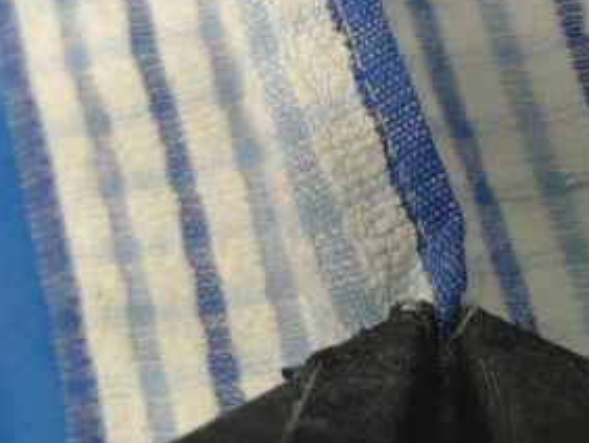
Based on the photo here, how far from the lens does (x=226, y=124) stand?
0.257 meters

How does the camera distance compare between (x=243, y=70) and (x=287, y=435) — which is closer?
(x=287, y=435)

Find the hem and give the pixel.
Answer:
(393, 126)

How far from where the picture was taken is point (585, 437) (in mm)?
99

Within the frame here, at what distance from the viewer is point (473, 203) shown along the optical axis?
0.242 m

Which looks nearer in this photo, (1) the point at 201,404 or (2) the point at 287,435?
(2) the point at 287,435

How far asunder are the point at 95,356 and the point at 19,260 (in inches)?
0.98

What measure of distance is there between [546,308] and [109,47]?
0.321ft

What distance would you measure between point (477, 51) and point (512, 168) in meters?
0.023

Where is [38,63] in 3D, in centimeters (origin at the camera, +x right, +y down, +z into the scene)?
(-4.9, -3.0, 27.0)

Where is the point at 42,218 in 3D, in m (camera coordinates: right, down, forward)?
(-0.047, 0.000, 0.263)

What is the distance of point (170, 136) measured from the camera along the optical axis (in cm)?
26.0

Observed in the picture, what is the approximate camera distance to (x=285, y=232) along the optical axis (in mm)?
249

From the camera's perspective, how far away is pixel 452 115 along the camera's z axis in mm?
247

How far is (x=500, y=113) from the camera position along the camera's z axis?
0.246 meters

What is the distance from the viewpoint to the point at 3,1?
0.899ft

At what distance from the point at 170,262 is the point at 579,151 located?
7.8 centimetres
